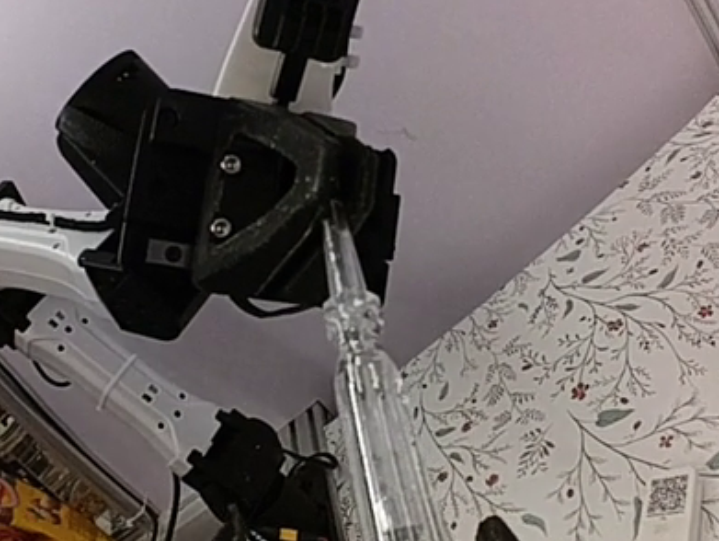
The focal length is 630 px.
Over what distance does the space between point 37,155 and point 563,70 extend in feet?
2.07

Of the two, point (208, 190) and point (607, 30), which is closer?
point (208, 190)

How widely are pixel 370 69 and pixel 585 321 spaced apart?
356 mm

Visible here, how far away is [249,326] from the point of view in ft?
2.46

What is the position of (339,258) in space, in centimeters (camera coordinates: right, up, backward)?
(-0.5, 0.3, -14.7)

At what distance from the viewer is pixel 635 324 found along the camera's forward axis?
51.9 cm

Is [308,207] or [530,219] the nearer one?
[308,207]

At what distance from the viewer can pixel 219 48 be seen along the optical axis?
0.64 metres

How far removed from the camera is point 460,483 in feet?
1.69

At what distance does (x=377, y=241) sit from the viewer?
240 mm

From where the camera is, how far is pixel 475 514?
0.48 m

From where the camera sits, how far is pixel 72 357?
1.632ft

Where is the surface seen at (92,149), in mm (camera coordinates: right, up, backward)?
(-127, 56, -277)

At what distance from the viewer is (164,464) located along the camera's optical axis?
2.579 ft

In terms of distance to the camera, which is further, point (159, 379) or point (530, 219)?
point (530, 219)

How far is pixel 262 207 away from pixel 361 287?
75 millimetres

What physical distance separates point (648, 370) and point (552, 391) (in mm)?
91
